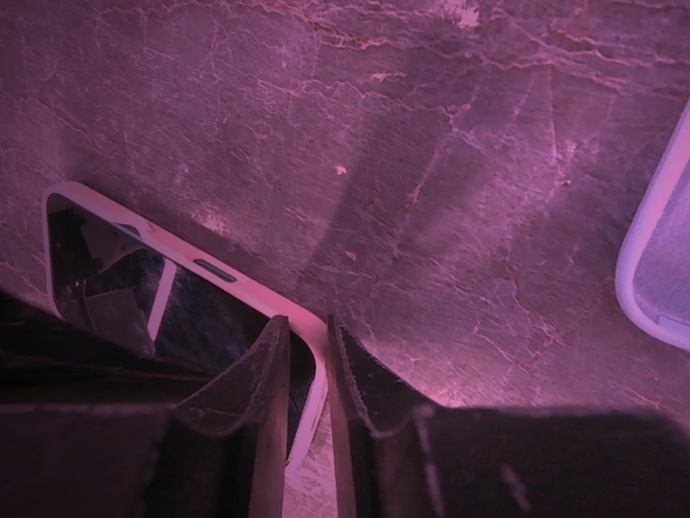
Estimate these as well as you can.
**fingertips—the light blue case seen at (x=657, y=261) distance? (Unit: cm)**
9.4 cm

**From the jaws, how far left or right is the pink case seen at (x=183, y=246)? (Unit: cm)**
left 4.9 cm

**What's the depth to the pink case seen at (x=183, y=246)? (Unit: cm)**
17.6 cm

